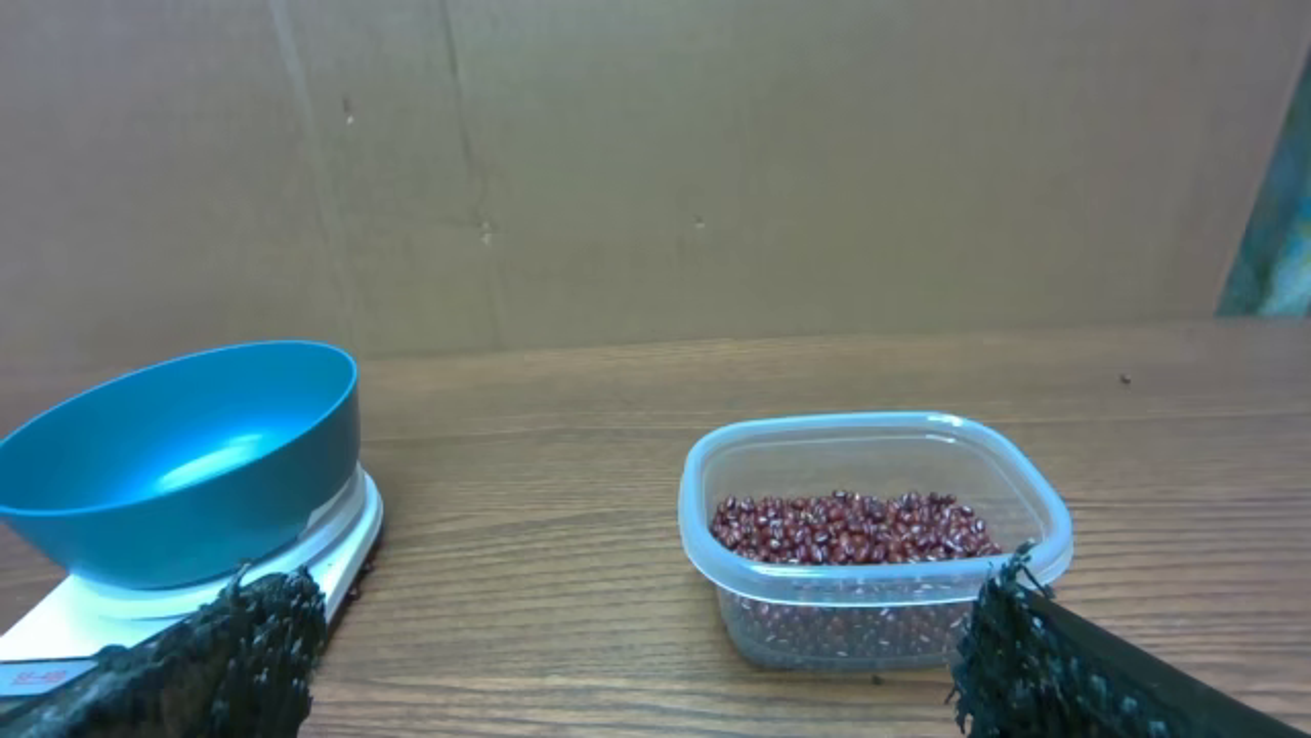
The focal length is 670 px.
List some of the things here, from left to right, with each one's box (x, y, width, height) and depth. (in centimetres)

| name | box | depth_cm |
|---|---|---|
| blue bowl | [0, 340, 361, 248] | 39.5 |
| white kitchen scale | [0, 465, 383, 236] | 30.9 |
| clear plastic container | [678, 412, 395, 258] | 25.6 |

